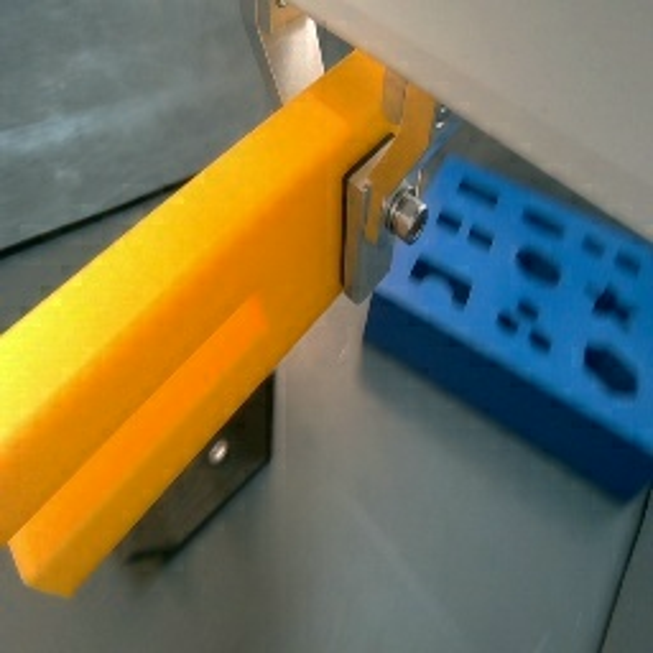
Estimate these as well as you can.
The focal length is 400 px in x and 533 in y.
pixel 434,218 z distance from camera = 40.1 cm
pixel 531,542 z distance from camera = 28.0 cm
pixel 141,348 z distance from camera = 10.1 cm
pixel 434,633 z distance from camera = 24.1 cm
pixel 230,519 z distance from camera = 26.5 cm
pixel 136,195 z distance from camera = 43.5 cm
